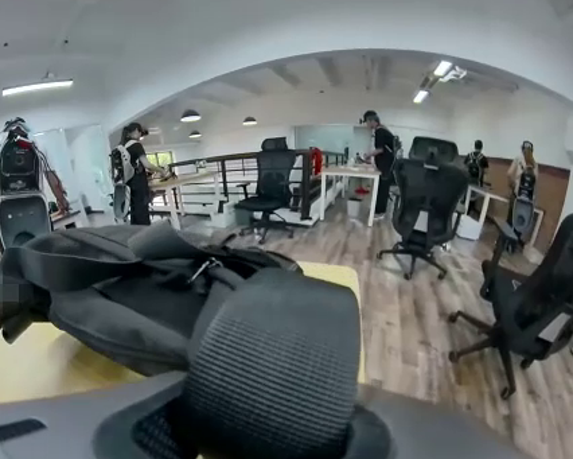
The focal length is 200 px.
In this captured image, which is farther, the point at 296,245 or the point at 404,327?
the point at 296,245

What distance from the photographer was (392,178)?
3.07m

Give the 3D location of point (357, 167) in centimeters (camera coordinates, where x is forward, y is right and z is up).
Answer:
(320.3, 111.0, 97.6)

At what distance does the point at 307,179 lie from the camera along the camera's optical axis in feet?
9.04

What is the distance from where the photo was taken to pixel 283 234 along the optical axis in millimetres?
2557

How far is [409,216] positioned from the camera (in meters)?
1.60

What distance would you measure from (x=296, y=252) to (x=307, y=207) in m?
0.92

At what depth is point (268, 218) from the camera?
251.3 centimetres

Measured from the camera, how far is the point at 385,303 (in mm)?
1400

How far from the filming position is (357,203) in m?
3.35

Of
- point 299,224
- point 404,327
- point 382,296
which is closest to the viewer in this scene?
point 404,327

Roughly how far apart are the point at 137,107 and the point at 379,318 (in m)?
4.99

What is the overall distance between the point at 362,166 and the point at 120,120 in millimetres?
4960

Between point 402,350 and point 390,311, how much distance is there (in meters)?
0.34

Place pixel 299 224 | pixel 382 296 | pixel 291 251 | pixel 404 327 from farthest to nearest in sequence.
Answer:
pixel 299 224, pixel 291 251, pixel 382 296, pixel 404 327

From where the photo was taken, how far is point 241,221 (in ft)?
9.64

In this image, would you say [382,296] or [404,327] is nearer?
[404,327]

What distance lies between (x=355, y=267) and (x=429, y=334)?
86.7cm

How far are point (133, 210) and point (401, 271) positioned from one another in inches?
124.32

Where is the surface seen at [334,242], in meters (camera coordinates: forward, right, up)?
(2.370, 0.554, -0.148)

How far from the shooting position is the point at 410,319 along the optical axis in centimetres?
124.6

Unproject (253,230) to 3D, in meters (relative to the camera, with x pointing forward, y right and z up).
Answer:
(2.683, -0.434, -0.013)

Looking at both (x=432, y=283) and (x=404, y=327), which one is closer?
(x=404, y=327)
